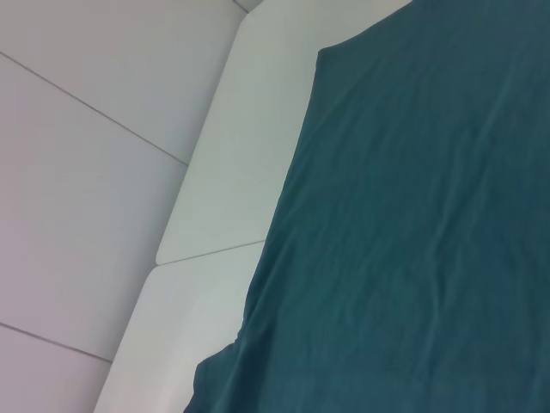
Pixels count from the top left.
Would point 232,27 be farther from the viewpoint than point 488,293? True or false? true
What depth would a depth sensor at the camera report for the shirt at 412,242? about 0.453 m
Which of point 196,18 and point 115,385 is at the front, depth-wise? point 115,385
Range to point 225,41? about 1.045 m
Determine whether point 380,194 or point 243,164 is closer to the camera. point 380,194
